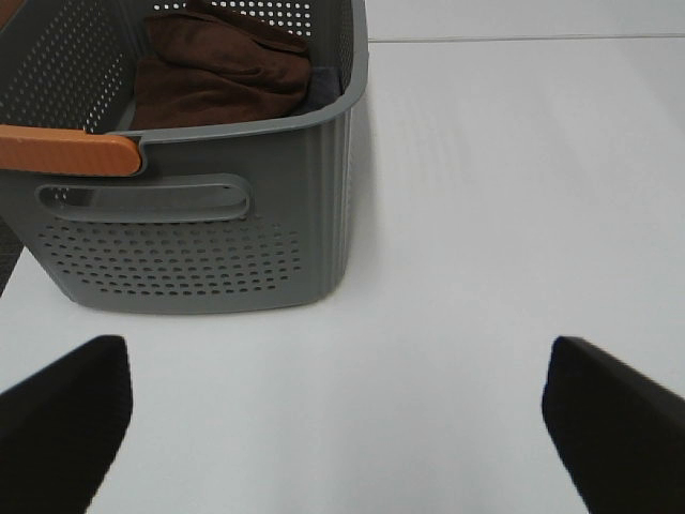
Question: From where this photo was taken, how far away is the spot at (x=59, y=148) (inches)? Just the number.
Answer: 10.2

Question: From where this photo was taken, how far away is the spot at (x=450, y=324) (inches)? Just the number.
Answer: 15.8

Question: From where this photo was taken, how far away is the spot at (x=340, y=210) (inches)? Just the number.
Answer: 13.5

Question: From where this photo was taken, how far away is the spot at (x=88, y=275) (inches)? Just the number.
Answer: 14.5

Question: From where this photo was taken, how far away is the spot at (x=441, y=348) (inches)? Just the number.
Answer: 15.3

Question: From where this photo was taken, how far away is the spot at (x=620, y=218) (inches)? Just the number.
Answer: 18.3

